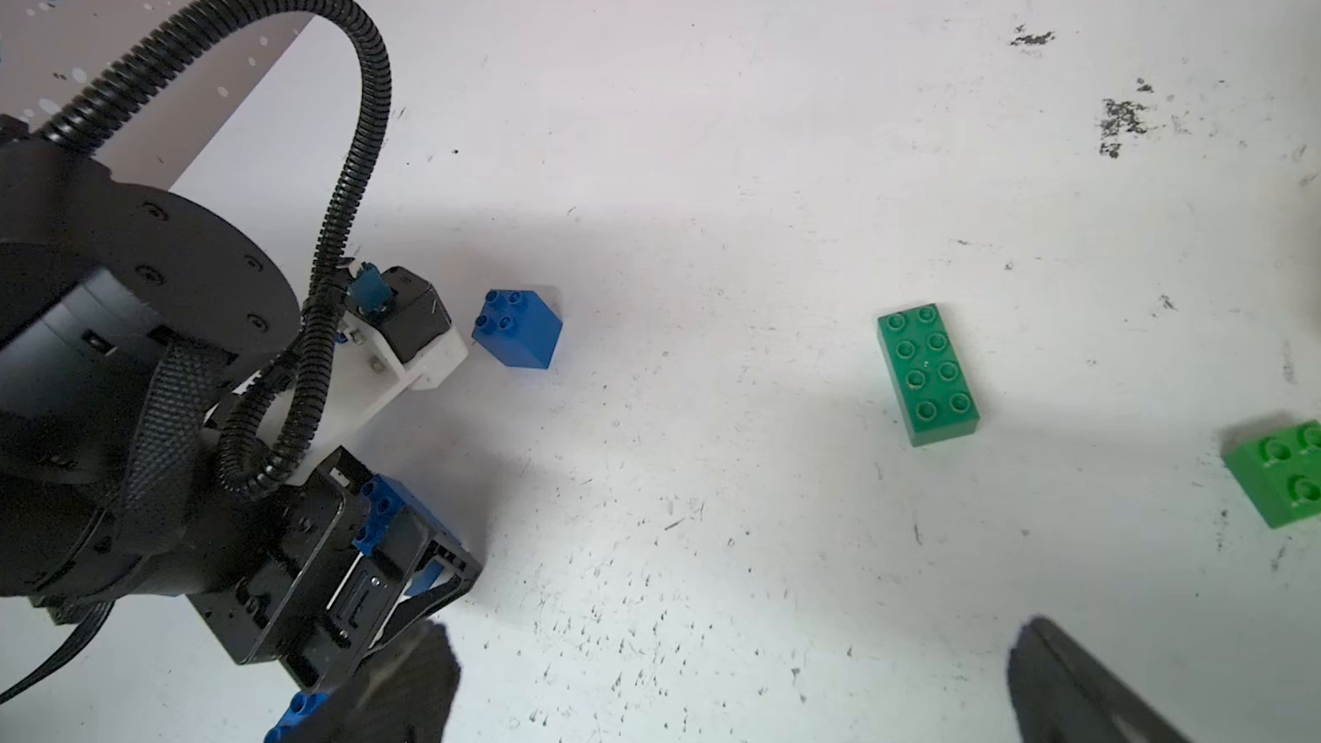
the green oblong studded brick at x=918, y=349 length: 0.066 m
